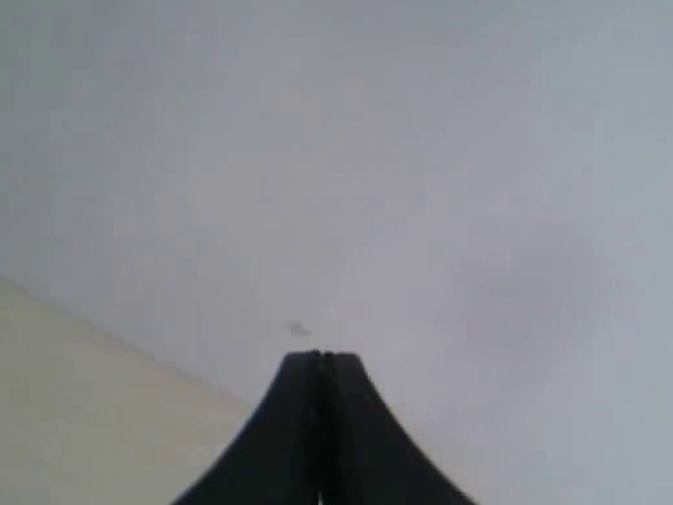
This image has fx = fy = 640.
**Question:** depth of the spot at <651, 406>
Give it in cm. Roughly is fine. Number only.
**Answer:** 78

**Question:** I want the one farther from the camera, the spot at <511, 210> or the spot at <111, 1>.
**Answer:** spot at <511, 210>

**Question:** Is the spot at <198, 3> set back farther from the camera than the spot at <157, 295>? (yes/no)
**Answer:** No.

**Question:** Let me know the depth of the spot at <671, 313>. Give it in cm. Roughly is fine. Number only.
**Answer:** 73

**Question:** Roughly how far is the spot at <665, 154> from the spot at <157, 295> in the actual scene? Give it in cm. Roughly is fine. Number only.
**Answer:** 55

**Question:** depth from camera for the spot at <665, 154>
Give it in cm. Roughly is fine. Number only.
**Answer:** 65

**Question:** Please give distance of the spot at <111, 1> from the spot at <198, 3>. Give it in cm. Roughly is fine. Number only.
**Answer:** 8

